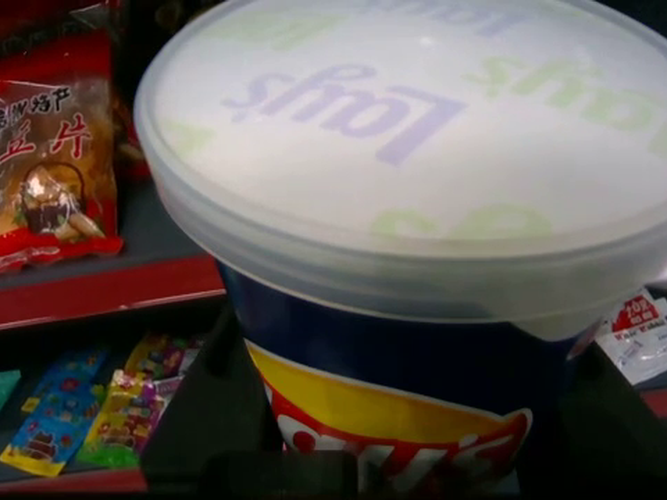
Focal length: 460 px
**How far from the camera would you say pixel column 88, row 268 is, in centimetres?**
about 44.4 cm

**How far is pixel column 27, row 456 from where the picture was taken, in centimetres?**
about 78.2 cm

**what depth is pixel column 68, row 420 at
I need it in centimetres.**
about 79.8 cm

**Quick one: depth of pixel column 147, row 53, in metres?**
about 0.584 m

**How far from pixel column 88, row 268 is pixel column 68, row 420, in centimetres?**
about 50.2 cm

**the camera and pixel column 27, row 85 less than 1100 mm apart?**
yep

